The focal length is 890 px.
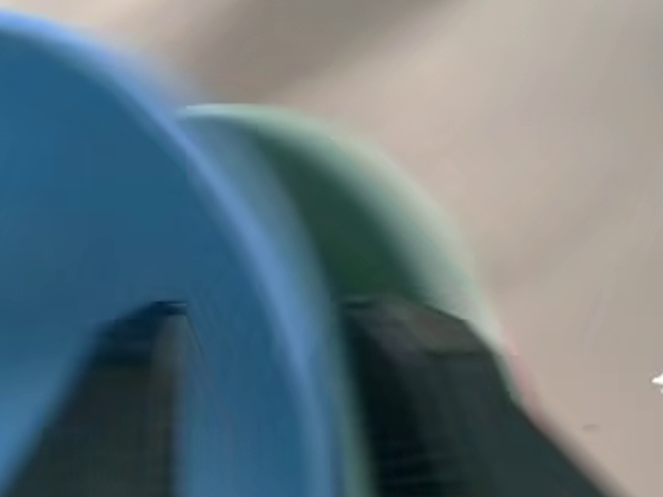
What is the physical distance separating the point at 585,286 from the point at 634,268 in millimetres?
12

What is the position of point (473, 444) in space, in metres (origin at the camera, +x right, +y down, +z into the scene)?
(0.011, 0.015, 0.071)

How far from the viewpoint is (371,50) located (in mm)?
279

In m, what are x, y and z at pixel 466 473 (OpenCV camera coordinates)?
(0.010, 0.017, 0.069)

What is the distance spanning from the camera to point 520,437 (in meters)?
0.072

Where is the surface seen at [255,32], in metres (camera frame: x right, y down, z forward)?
(-0.026, -0.072, 0.297)

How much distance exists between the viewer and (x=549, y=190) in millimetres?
237

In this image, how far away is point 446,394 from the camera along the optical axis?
75mm

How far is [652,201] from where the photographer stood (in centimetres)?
23.0

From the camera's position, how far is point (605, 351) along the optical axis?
216 mm

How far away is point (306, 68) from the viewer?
28.3 cm

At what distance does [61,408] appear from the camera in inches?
2.81

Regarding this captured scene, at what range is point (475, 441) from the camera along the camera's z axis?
7.1cm

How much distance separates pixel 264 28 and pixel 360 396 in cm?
22.9
